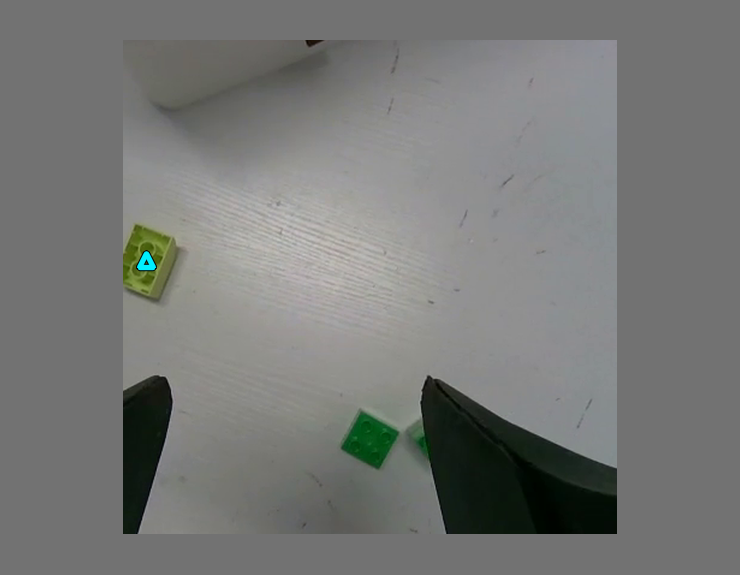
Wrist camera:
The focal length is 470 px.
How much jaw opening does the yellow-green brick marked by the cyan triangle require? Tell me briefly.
It's about 1.5 inches across.
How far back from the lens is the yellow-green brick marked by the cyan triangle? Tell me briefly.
It's 13.7 inches away.
